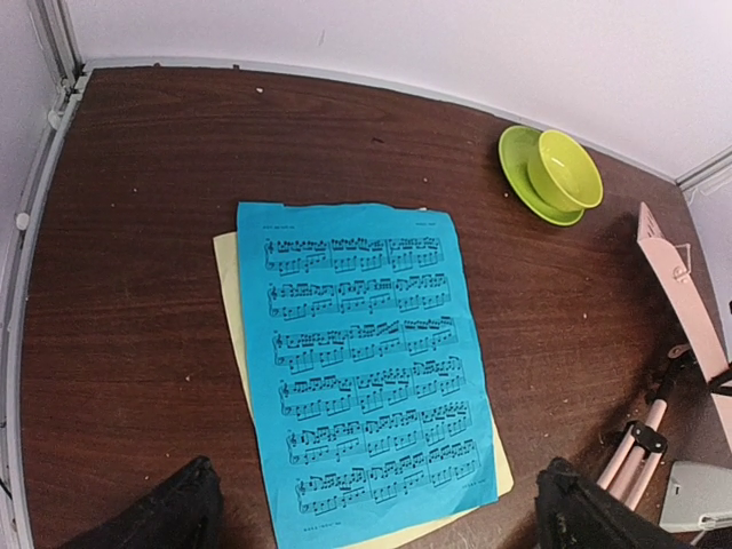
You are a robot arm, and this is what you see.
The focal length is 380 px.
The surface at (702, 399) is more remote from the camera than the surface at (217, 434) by 9.2in.
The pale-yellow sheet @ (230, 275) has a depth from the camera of 11.9in.
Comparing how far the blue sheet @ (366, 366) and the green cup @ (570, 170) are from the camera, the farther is the green cup.
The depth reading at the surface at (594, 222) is 19.5in.
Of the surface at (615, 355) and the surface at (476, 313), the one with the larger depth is the surface at (615, 355).
